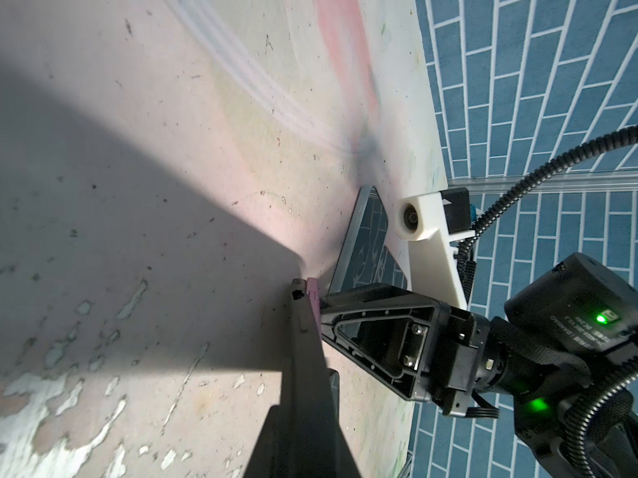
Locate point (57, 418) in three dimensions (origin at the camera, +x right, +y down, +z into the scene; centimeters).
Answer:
(-9.0, 5.7, 8.1)

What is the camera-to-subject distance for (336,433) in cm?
6.8

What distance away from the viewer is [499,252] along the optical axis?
30.00 inches

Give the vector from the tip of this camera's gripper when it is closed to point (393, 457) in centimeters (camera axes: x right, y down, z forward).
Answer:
(16.2, 36.5, 44.6)

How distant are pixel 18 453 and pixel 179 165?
0.354ft

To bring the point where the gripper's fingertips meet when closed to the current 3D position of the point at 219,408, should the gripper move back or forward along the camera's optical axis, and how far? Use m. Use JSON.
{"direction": "forward", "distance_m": 0.051}

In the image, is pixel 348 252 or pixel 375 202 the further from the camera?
pixel 375 202

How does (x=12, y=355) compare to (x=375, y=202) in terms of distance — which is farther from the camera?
(x=375, y=202)

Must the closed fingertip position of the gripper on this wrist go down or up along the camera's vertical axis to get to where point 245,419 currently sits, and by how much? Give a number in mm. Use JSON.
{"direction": "down", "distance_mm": 49}

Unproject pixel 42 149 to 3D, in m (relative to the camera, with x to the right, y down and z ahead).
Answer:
(-0.085, -0.026, 0.078)

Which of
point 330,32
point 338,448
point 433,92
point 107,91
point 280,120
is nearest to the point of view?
point 338,448

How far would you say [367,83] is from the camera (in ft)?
0.930

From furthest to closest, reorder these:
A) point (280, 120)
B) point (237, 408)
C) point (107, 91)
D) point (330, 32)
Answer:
point (330, 32), point (280, 120), point (237, 408), point (107, 91)

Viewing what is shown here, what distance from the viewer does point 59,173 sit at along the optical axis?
81 mm

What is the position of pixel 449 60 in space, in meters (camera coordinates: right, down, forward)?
(0.219, -0.282, 0.504)

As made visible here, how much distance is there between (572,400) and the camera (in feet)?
0.606

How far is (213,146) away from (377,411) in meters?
0.423

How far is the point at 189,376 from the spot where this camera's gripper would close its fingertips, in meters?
0.066

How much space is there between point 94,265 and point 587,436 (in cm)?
29.0

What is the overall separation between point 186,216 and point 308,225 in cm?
10.2

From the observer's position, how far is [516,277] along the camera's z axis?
2.386 ft

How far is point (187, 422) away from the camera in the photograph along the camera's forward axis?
0.406 feet

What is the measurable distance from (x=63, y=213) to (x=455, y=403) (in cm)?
20.1

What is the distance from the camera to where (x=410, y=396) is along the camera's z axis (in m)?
0.158

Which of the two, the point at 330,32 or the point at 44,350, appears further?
the point at 330,32

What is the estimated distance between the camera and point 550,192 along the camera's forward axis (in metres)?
0.753

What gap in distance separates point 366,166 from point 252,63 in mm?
170
